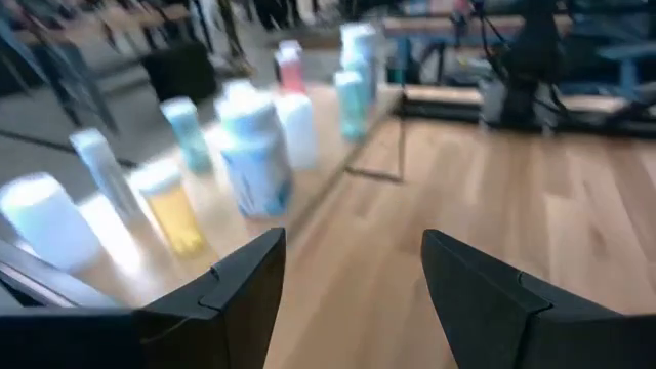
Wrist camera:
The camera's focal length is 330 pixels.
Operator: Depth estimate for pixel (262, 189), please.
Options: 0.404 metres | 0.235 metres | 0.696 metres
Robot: 0.235 metres
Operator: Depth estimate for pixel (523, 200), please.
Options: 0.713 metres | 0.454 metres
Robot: 0.454 metres
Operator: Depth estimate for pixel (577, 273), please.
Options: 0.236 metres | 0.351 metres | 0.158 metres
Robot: 0.351 metres
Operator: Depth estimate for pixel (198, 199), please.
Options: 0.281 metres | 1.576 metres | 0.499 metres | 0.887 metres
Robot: 0.281 metres
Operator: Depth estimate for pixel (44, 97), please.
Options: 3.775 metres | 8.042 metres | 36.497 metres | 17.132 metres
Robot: 3.775 metres
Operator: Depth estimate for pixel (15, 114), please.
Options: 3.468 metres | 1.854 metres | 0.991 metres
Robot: 3.468 metres
